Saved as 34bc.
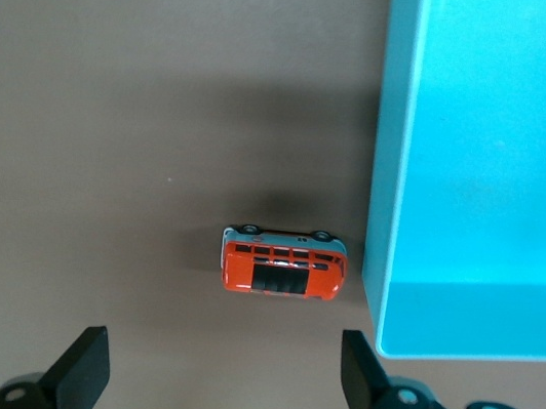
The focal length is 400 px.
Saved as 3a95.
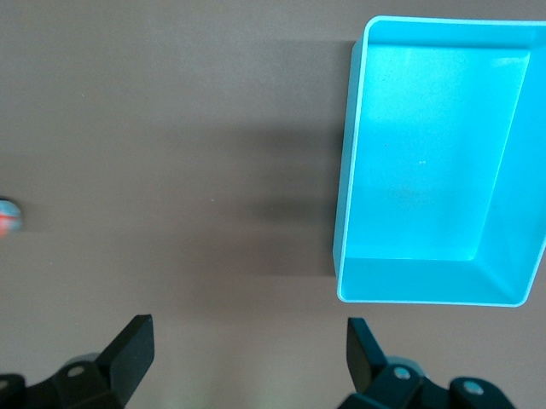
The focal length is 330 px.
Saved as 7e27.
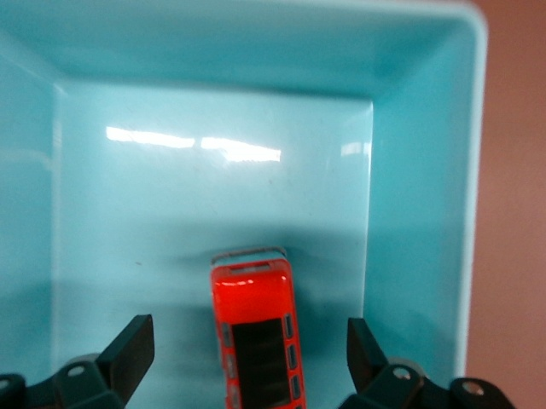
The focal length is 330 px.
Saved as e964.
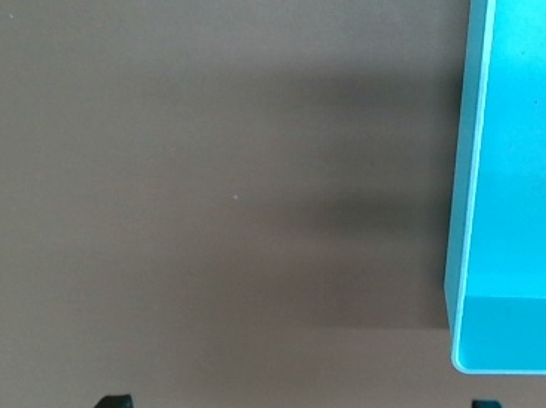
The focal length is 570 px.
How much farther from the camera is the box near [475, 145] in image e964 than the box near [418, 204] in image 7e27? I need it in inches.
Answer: 6.8
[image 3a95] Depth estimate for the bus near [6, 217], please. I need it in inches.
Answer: 19.0
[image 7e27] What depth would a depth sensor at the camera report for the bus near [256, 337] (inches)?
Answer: 7.2
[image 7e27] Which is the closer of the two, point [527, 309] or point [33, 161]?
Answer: point [33, 161]
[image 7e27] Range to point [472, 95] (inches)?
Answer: 5.4
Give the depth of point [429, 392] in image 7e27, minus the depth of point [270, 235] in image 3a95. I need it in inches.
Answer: -15.6
